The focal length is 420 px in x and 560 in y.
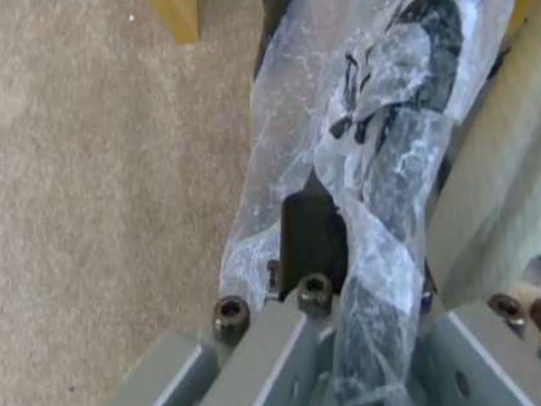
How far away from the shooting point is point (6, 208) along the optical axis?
0.52 metres

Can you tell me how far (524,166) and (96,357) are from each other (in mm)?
459

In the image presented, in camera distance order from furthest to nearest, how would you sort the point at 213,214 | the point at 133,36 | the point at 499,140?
the point at 133,36 > the point at 213,214 > the point at 499,140

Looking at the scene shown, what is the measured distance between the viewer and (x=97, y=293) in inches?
18.95

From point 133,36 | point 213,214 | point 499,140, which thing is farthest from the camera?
point 133,36

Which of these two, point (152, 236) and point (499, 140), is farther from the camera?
point (152, 236)

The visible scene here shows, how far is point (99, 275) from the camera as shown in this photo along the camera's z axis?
0.48 metres

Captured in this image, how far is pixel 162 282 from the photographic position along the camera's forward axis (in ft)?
1.54

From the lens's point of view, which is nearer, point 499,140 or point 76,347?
point 499,140

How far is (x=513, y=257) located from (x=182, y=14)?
40.7 cm

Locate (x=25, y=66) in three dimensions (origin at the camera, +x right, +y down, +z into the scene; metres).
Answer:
(-0.306, -0.128, 0.539)

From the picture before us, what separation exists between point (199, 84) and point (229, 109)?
0.146ft

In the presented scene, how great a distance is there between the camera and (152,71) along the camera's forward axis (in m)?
0.51

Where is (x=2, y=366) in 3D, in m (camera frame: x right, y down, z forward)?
(-0.301, 0.138, 0.492)

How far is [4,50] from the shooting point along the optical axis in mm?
548

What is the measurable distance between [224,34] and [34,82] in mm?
245

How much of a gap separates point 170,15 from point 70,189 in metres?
0.19

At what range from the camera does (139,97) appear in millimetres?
504

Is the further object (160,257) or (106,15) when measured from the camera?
(106,15)

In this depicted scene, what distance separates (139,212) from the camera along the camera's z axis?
485 millimetres

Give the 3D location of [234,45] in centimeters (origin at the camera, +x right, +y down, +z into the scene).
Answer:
(-4.1, -13.8, 49.0)

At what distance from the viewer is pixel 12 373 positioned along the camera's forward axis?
48.8 centimetres

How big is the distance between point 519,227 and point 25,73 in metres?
0.58
